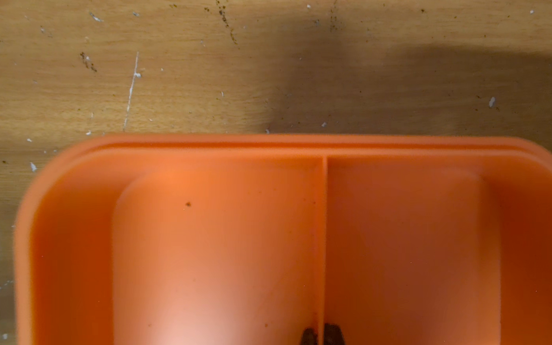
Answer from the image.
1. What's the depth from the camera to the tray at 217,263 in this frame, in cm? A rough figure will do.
Approx. 10 centimeters.
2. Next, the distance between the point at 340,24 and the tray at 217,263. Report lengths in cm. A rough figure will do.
Approx. 20 centimeters.
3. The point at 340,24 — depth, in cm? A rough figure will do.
Approx. 22 centimeters.
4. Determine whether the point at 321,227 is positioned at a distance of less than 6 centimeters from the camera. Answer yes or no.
No.
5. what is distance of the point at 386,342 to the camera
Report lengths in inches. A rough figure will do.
Approx. 4 inches.
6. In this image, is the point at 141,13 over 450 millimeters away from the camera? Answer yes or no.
No.
